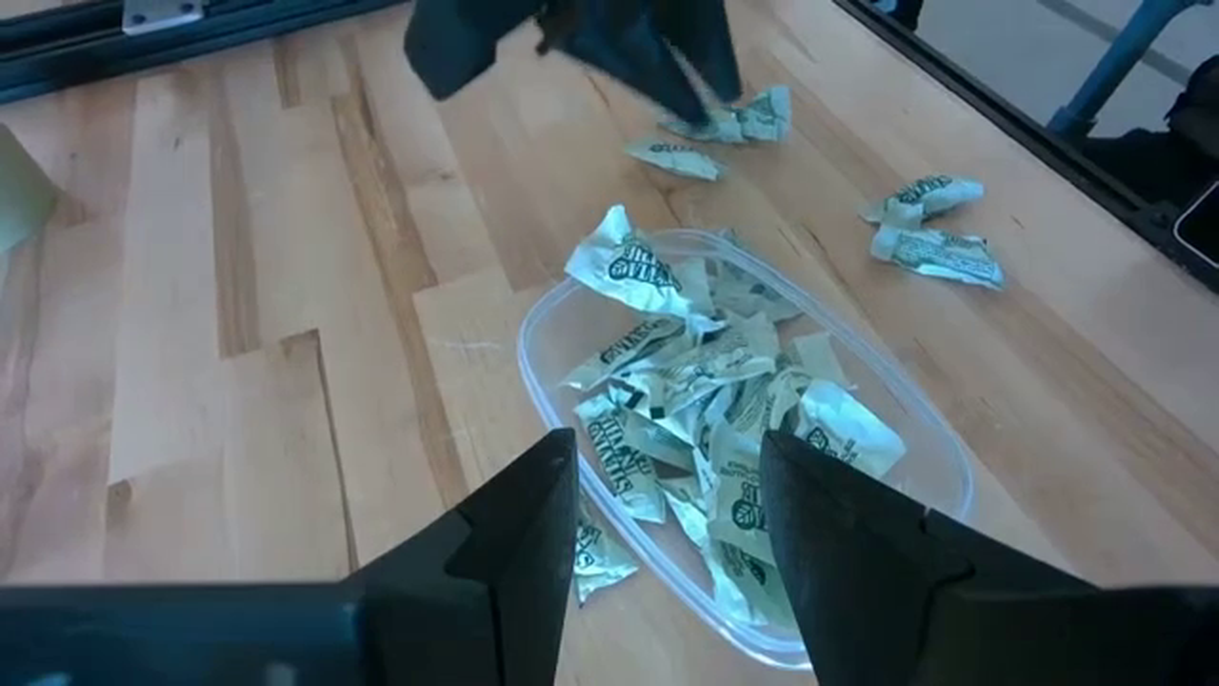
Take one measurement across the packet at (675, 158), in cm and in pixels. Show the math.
True span ≈ 5.0 cm
Endpoints: (629, 147), (720, 169)
Span in the image = √((720 − 629)² + (169 − 147)²) = 94 px
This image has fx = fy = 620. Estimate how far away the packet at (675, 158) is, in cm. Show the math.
Depth = focal length × true span ÷ span in the image = 620 × 5.0 ÷ 94 = 33.0 cm
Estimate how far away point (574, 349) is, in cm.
26.2
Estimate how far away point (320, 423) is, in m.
0.249
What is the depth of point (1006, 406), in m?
0.235
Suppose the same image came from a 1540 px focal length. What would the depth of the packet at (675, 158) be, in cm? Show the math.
Depth = focal length × true span ÷ span in the image = 1540 × 5.0 ÷ 94 = 81.9 cm
